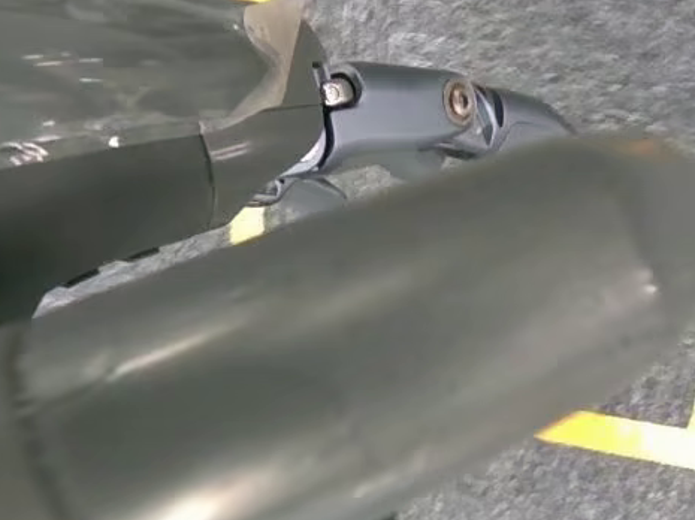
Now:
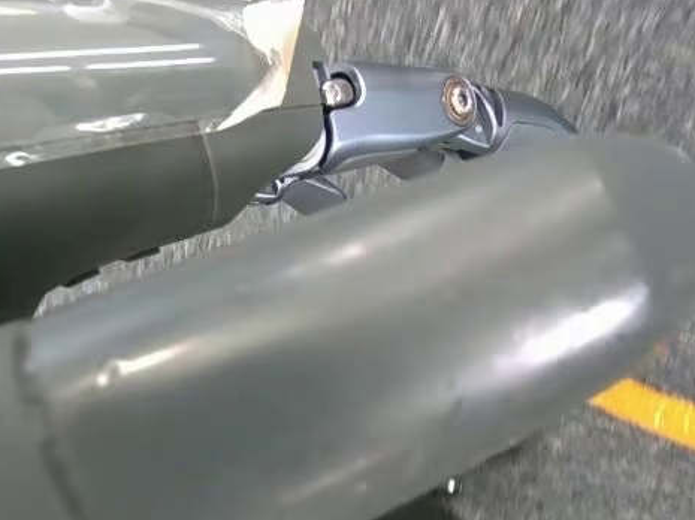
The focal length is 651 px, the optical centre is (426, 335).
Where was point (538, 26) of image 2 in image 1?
out of view
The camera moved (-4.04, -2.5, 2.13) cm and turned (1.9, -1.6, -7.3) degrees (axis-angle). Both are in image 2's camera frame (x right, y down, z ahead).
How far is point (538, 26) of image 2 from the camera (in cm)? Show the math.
In image 1: out of view, so can't triangulate
Depth by eye ≈ 26.2 cm
